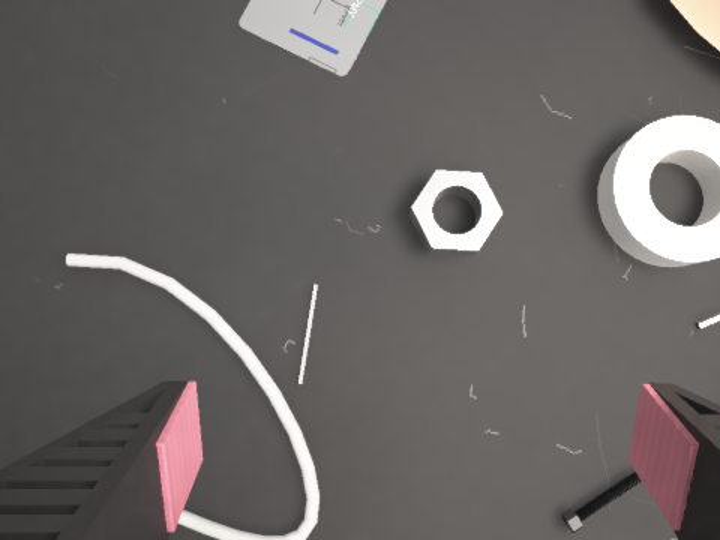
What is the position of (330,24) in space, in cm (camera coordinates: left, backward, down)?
(1.3, -27.9, -10.9)

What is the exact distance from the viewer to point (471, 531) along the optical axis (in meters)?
0.26

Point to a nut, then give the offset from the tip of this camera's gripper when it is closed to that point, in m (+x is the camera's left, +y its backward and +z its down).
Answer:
(467, 191), offset (-0.034, -0.148, -0.059)

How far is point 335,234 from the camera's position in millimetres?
270

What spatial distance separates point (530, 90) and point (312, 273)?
125 millimetres

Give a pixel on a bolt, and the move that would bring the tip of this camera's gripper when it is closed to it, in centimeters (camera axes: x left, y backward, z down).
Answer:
[599, 503], offset (-8.6, -13.9, 6.7)

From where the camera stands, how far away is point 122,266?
0.872 ft

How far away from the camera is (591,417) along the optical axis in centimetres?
25.8

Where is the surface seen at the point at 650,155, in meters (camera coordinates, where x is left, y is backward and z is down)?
(-0.118, -0.250, -0.047)

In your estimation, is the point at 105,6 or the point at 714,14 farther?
the point at 105,6

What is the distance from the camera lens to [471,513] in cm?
25.6

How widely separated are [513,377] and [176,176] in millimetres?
168

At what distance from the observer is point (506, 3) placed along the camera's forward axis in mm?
279

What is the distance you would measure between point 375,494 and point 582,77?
20.1 centimetres

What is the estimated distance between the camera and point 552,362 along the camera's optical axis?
0.26m

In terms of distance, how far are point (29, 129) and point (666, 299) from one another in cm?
28.5

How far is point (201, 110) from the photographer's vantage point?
10.93 inches
